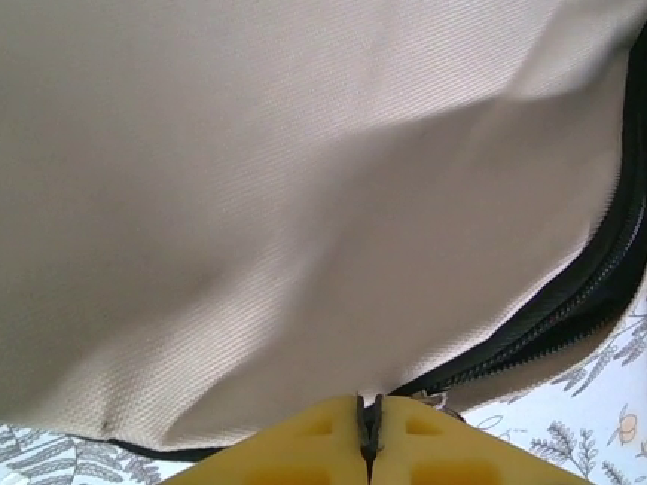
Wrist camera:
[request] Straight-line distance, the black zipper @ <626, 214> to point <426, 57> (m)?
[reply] 0.074
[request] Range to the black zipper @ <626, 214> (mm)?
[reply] 162
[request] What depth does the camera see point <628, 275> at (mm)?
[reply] 161
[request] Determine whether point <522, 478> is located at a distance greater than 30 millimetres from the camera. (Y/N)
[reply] Y
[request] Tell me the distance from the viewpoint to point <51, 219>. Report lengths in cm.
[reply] 14.4
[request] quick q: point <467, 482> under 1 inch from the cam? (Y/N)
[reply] N
